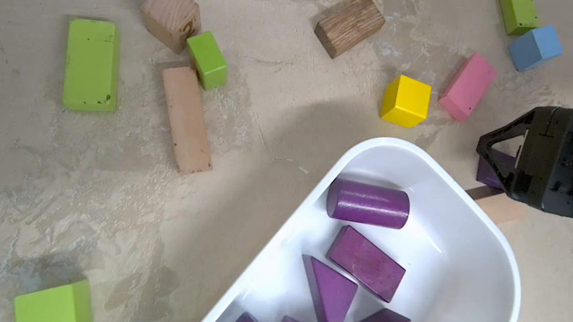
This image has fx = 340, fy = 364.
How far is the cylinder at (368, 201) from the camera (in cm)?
24.4
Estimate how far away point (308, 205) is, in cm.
21.2
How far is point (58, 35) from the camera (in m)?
0.249
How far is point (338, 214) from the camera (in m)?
0.257
